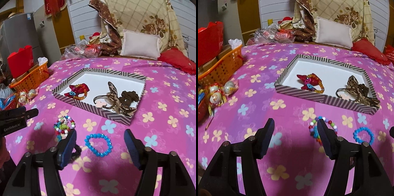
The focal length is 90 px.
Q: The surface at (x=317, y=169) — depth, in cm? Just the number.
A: 14.4
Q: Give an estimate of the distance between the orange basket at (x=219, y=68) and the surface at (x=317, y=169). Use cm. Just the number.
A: 48.0
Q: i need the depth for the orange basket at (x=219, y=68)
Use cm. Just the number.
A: 28.2
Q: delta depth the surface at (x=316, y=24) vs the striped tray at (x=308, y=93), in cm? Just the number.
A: 52.0
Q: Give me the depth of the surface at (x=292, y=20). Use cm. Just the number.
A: 73.2
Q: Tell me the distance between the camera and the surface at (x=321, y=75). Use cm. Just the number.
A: 34.5
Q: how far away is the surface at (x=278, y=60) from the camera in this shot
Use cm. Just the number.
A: 44.7
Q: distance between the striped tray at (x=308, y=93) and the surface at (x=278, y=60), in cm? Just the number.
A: 30.2
